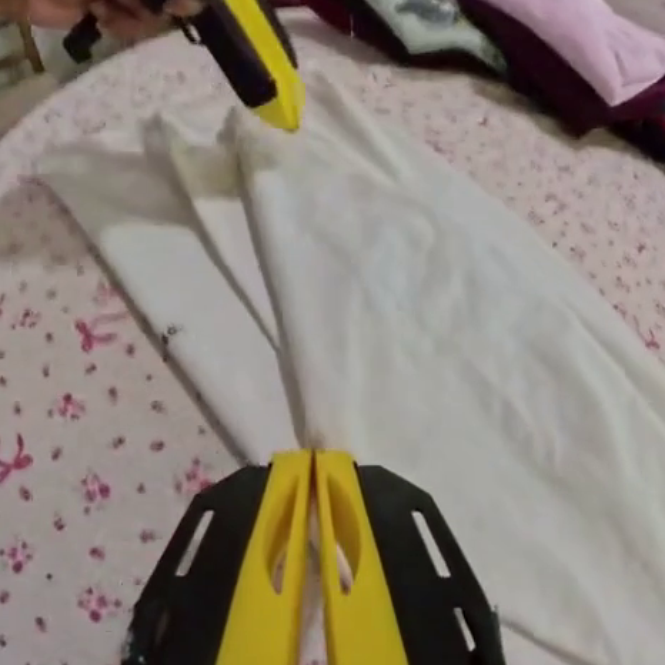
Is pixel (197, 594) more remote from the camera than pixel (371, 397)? no
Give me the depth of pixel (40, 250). 27.1 cm
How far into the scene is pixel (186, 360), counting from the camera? 21.9 cm
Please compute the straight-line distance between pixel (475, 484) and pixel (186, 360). 17.4 cm
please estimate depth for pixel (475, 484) 19.3 cm
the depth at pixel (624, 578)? 16.7 cm
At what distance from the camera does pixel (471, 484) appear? 19.3 cm
